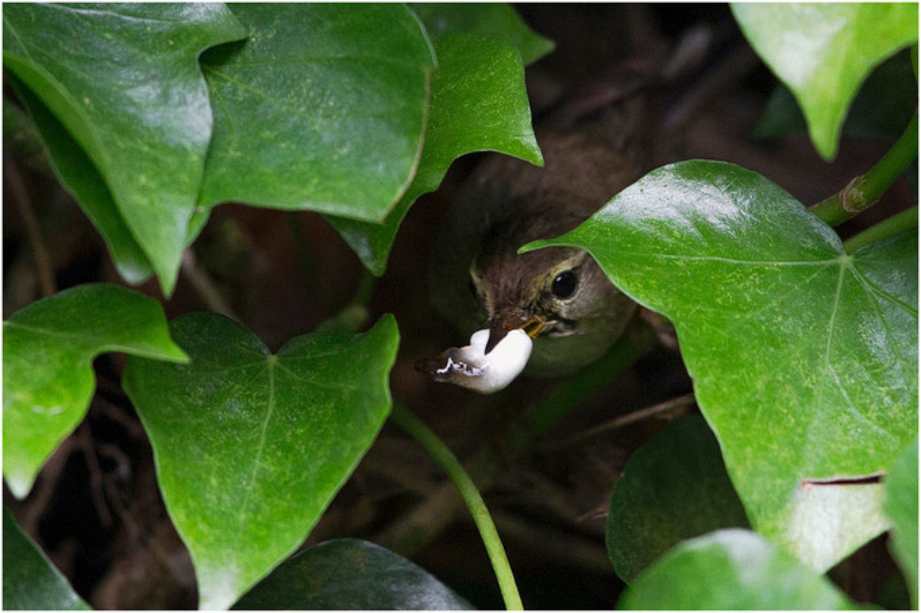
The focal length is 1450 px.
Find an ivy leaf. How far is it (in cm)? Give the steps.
Position in the image: (457, 130)
Edge pixels: (362, 259), (513, 49)
Size in pixels = sqrt((513 - 362)**2 + (259 - 49)**2) = 259 px
Real size ~ 2.8 cm
Distance = focal length * real size / size in pixels = 1450 * 2.8 / 259 = 15.7 cm
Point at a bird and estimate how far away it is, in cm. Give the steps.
Position in the image: (546, 273)
Edge pixels: (457, 381), (581, 122)
Size in pixels = sqrt((581 - 457)**2 + (381 - 122)**2) = 287 px
Real size ~ 4.2 cm
Distance = focal length * real size / size in pixels = 1450 * 4.2 / 287 = 21.2 cm
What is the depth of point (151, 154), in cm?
14.2
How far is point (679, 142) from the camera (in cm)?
27.1
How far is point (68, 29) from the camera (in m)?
0.15
